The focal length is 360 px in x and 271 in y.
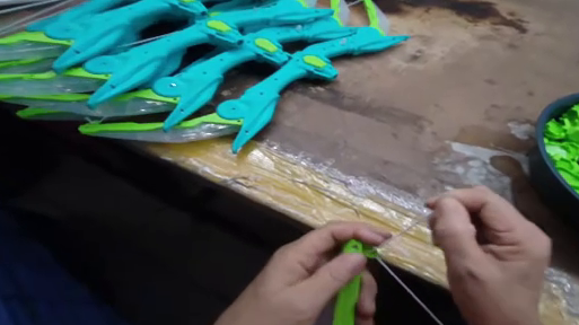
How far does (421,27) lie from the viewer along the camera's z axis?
658 mm

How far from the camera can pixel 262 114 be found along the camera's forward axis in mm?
507

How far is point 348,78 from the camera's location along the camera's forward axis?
0.579 meters

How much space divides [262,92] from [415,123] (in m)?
0.236

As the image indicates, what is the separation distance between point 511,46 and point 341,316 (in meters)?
0.685

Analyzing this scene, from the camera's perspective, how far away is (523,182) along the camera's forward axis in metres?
0.445

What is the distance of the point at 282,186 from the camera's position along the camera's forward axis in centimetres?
46.8

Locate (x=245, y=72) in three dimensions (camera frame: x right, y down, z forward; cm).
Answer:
(-7.7, -20.9, 62.2)

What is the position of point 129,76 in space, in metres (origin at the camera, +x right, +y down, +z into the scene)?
(-0.194, -0.144, 0.467)

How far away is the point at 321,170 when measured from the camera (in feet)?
1.556

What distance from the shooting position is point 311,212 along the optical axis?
1.450ft

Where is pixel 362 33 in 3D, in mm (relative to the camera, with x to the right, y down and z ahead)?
(130, -310, 599)

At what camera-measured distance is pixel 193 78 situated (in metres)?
0.505

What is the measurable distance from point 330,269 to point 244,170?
0.243 m

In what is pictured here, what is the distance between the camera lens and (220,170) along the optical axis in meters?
0.489
